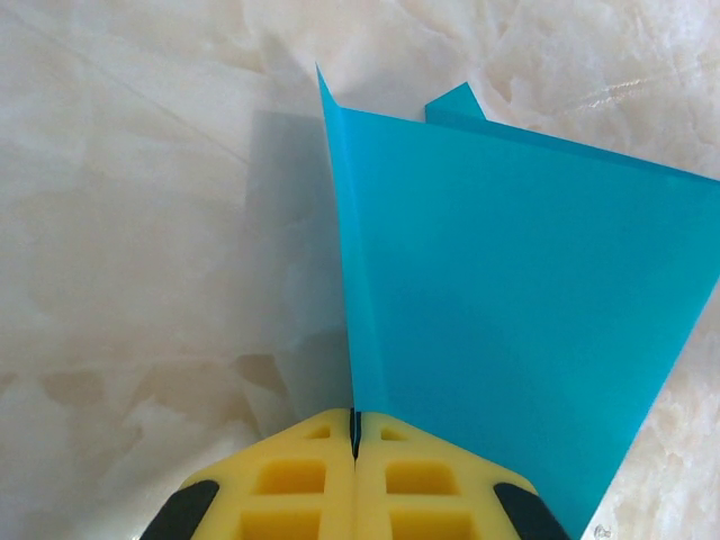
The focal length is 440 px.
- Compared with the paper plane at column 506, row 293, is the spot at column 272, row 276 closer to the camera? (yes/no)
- Yes
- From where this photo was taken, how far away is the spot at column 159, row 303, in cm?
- Roughly 9 cm from the viewpoint.
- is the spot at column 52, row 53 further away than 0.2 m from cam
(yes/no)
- No
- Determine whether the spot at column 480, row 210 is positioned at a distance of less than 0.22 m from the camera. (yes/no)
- Yes
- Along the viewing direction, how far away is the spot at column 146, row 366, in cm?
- The spot at column 146, row 366 sits about 9 cm away.
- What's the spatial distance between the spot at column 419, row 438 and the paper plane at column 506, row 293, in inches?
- The distance is about 3 in.
